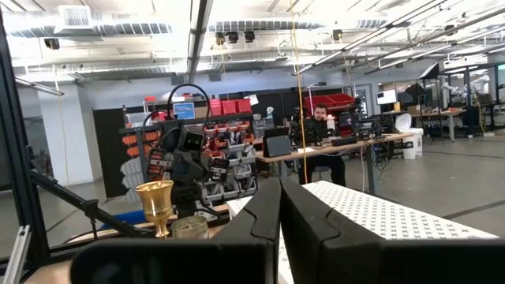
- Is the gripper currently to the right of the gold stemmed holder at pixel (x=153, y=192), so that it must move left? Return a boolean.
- true
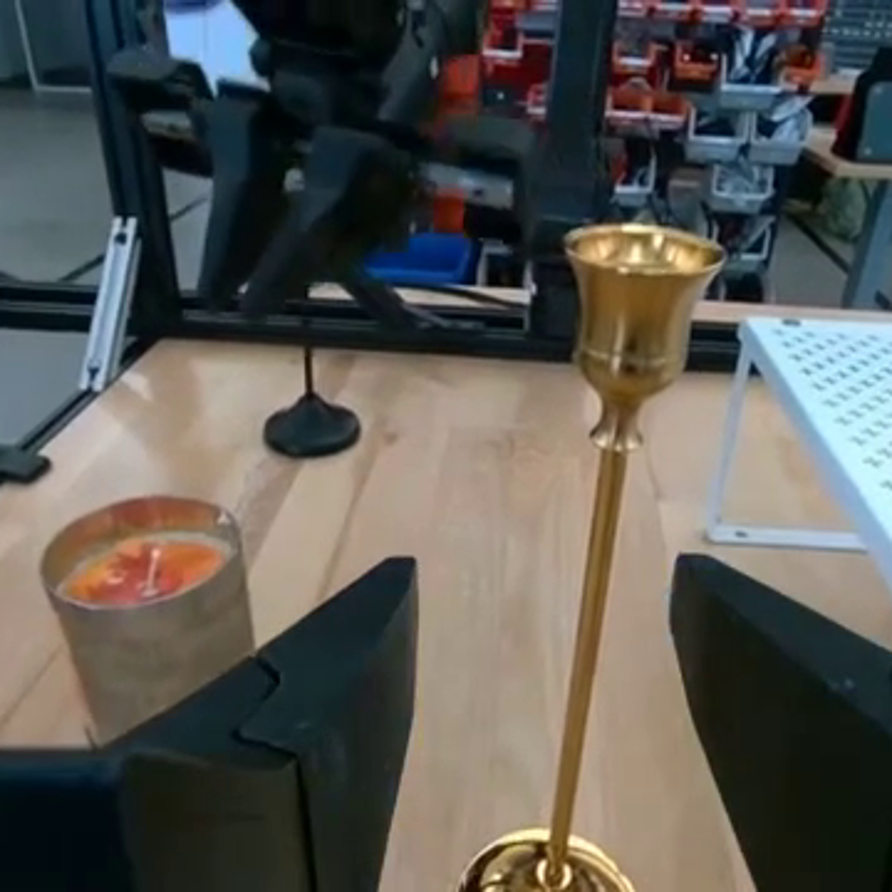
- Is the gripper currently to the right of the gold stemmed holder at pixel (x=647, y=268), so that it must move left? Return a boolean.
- false
